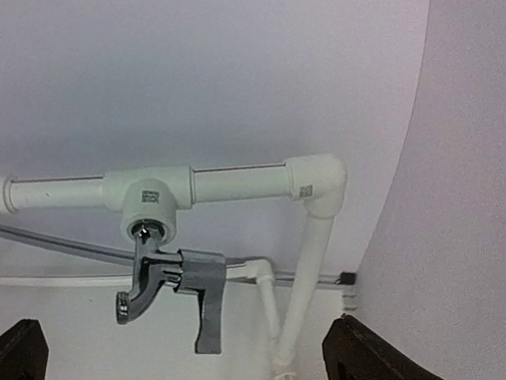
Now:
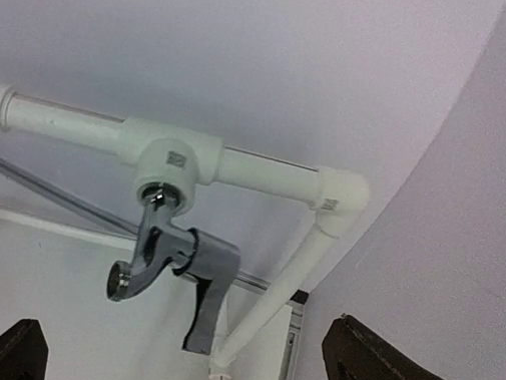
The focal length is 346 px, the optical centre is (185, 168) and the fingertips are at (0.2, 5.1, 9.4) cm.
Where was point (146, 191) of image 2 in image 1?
[134, 228]
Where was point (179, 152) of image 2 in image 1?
[151, 190]
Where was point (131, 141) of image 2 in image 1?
[114, 192]
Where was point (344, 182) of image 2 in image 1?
[313, 167]
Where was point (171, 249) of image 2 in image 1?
[161, 272]
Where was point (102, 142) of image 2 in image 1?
[92, 200]
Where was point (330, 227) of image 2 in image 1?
[318, 210]
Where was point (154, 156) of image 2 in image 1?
[132, 199]
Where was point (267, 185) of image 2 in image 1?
[242, 193]
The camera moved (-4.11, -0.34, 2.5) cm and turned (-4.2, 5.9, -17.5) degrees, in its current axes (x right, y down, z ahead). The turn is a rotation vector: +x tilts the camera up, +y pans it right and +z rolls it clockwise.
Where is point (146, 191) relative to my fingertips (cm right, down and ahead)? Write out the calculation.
In image 1: (134, 228)
Lens distortion: small
Without the rotation = (134, 228) rotated by (4.2, -5.9, 17.5) degrees = (86, 180)
Disparity in x = 86 - 146 = -60 px
Pixels from centre = 86 - 185 = -99 px
Depth = (focal length × move right - pixels from centre × move ahead) / disparity = (346 × (-4.11) - (-99) × 2.5) / (-60) = (-1422.06 - (-247.5)) / (-60) = -1174.56 / (-60) = 19.6 cm
Right of the camera = (x - centre x) × depth / focal length = (146 - 185) × 19.6 / 346 = -2.2 cm
Down from the camera = (y - centre y) × depth / focal length = (191 - 168) × 19.6 / 346 = 1.3 cm
Offset = (right, down, depth) - fingertips = (-2.2, 1.3, 19.6) - (0.2, 5.1, 9.4) = (-2.4, -3.8, 10.2) cm
Between the fingers? no
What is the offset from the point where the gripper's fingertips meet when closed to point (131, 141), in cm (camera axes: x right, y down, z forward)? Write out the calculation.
In image 1: (114, 192)
Lens distortion: small
Without the rotation = (114, 192) rotated by (4.2, -5.9, 17.5) degrees = (76, 139)
Disparity in x = 76 - 131 = -55 px
Pixels from centre = 76 - 185 = -109 px
Depth = (focal length × move right - pixels from centre × move ahead) / disparity = (346 × (-4.11) - (-109) × 2.5) / (-55) = (-1422.06 - (-272.5)) / (-55) = -1149.56 / (-55) = 20.9 cm
Right of the camera = (x - centre x) × depth / focal length = (131 - 185) × 20.9 / 346 = -3.3 cm
Down from the camera = (y - centre y) × depth / focal length = (141 - 168) × 20.9 / 346 = -1.6 cm
Offset = (right, down, depth) - fingertips = (-3.3, -1.6, 20.9) - (0.2, 5.1, 9.4) = (-3.5, -6.7, 11.5) cm
Between the fingers? no
